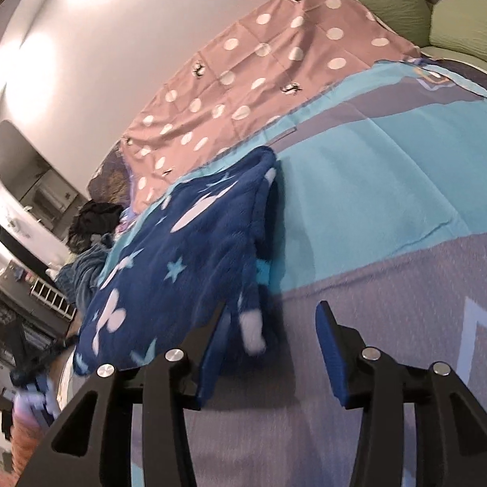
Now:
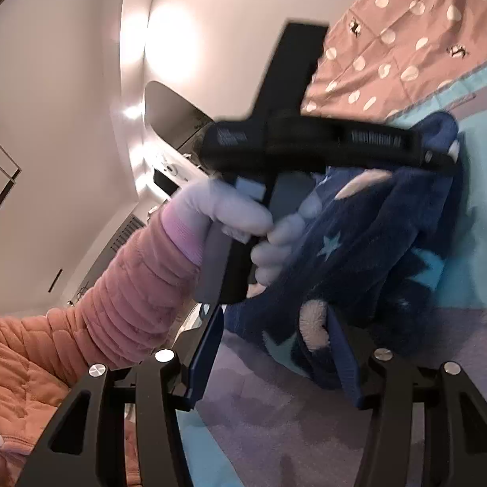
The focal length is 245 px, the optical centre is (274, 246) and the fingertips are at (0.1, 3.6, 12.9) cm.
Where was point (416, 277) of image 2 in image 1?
[254, 279]
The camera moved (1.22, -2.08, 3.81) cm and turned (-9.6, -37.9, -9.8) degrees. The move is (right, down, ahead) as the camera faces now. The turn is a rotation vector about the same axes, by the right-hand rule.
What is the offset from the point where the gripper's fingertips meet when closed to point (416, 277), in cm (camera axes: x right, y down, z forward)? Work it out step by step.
Same point in image 1: (254, 279)
Lens distortion: too large to triangulate
Depth by eye ~ 15.7 cm
Right of the camera ~ 10.5 cm
Down from the camera ~ 2.3 cm
From the fingertips = (right, down, depth) - fingertips = (10.5, 2.3, 15.7) - (0.1, 3.6, 12.9) = (10.4, -1.3, 2.8) cm
Would the fingertips close on that exact spot? no
